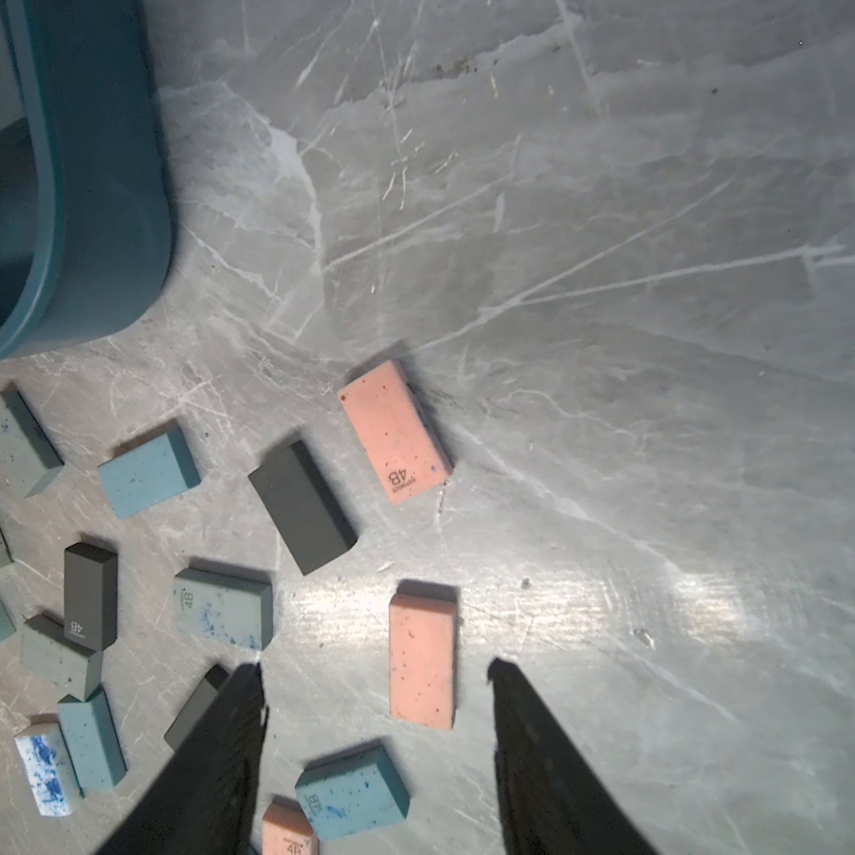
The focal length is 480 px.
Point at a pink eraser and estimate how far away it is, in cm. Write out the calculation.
Position in the image: (422, 653)
Edge pixels: (388, 653), (456, 656)
Apparent size = sqrt((456 - 388)**2 + (656 - 653)**2) = 68 px
Real size ~ 2.6 cm
Distance = focal length * real size / apparent size = 480 * 2.6 / 68 = 18.4 cm
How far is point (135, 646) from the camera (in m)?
0.239
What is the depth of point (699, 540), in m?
0.155
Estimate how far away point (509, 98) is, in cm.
15.5
